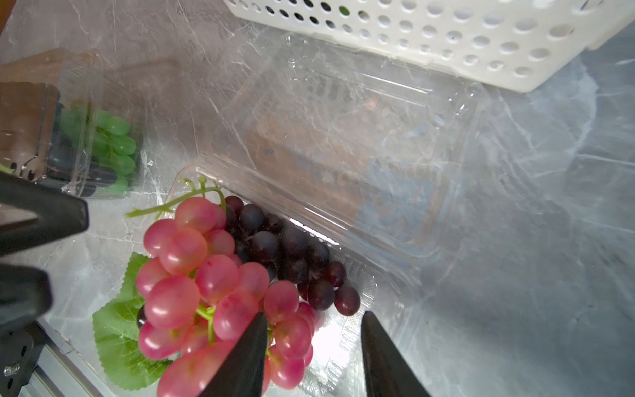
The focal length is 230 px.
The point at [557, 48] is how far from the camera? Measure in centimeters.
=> The depth is 12.3 cm.
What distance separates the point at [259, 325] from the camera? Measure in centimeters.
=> It's roughly 8.6 cm from the lens.
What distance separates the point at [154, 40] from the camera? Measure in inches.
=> It's 10.4 in away.
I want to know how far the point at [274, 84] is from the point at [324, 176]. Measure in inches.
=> ~3.9 in
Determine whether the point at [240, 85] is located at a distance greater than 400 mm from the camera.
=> no
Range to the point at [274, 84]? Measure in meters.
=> Roughly 0.216 m from the viewpoint.
